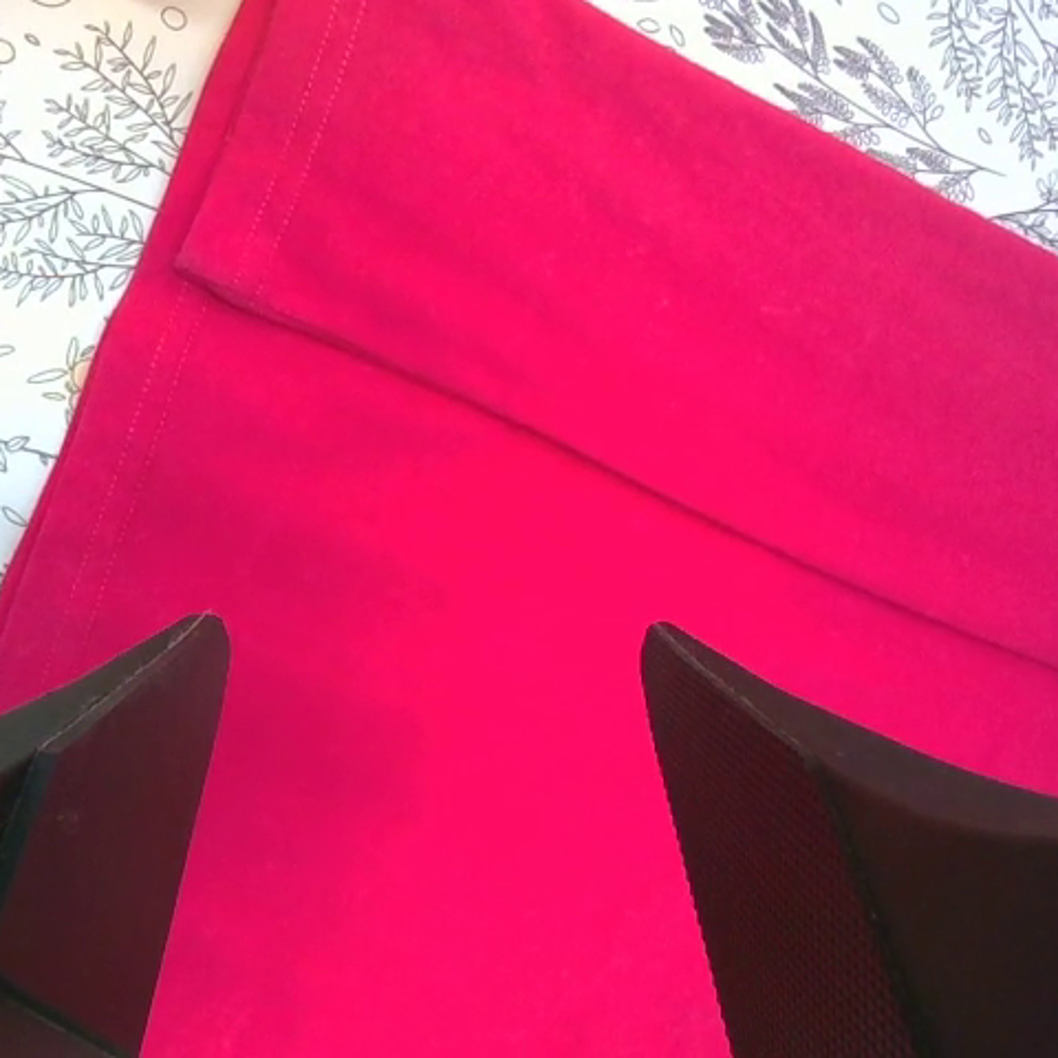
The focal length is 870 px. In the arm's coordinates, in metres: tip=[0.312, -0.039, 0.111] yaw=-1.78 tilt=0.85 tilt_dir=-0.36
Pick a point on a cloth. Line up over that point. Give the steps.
Cloth: at (448, 406)
Spot straight below the gripper: (373, 589)
Gap right in the image ≈ 0.021 m
Gap up in the image ≈ 0.051 m
Image right, in the arm's axes = (cos(yaw), sin(yaw)) = (cos(-1.78), sin(-1.78)) = (-0.208, -0.978)
Image up, in the arm's axes = (-sin(yaw), cos(yaw)) = (0.978, -0.208)
Move = gap right × image right + gap up × image up = 0.021 × (-0.208, -0.978) + 0.051 × (0.978, -0.208) = (0.046, -0.031) m
New position = tip + move = (0.312, -0.039) + (0.046, -0.031) = (0.358, -0.070) m
Length of the move = √(0.046² + (-0.031)²) = 0.055 m
Lined up to begin with (within 0.02 m)? 0.055 ≥ 0.02, so no
